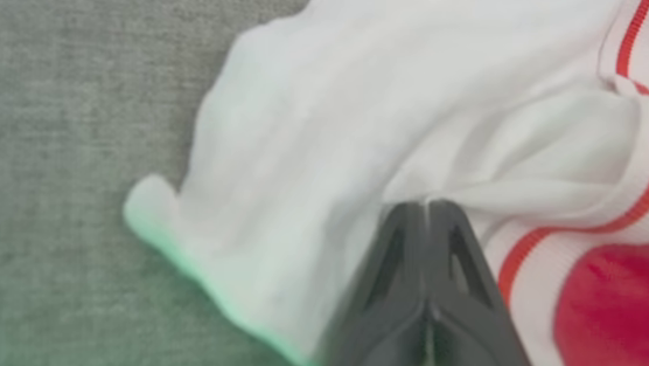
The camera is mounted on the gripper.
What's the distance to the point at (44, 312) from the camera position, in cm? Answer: Roughly 8.1 cm from the viewpoint.
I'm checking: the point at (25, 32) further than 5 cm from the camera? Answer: yes
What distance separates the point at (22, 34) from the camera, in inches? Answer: 3.7 in from the camera.
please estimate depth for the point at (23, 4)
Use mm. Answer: About 96 mm.
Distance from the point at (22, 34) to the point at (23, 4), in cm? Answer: Looks like 0.6 cm.
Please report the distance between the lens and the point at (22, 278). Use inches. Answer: Roughly 3.2 in from the viewpoint.
